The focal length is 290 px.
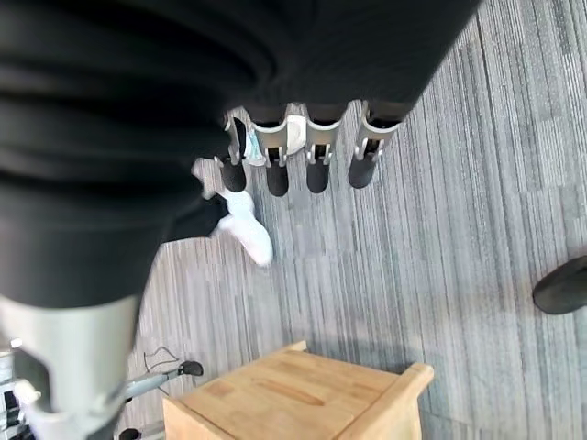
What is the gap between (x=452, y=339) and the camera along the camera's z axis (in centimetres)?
58.5

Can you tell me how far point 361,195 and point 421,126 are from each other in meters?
0.187

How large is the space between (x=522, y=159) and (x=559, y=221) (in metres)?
0.119

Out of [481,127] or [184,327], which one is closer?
[481,127]

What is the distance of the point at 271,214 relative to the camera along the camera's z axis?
2.978 ft

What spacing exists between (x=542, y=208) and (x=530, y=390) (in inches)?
12.64

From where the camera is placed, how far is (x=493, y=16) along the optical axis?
1.686 ft

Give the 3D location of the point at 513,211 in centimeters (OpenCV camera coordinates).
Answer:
(41.1, -4.0, 51.2)

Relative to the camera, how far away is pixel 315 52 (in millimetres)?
63

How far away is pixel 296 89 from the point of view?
73mm

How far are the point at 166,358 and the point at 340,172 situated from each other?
1.313 metres

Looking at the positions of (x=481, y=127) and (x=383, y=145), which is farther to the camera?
(x=481, y=127)

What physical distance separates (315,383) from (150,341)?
1.319 meters

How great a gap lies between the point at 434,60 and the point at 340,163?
2.244 feet

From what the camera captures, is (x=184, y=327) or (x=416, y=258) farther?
(x=184, y=327)

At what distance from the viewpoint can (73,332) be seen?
74 millimetres

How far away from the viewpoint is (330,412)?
482 millimetres

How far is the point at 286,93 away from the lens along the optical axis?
74 millimetres

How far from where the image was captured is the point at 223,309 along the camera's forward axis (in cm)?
111.7

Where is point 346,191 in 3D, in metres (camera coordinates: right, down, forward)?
(0.166, -0.107, 0.723)

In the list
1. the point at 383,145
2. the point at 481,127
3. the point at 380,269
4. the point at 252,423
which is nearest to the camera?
the point at 383,145

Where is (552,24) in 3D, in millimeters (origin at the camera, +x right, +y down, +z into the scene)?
(450, -346, 464)

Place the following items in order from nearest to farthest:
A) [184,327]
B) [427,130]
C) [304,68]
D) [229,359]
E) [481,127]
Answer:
[304,68] → [481,127] → [427,130] → [229,359] → [184,327]
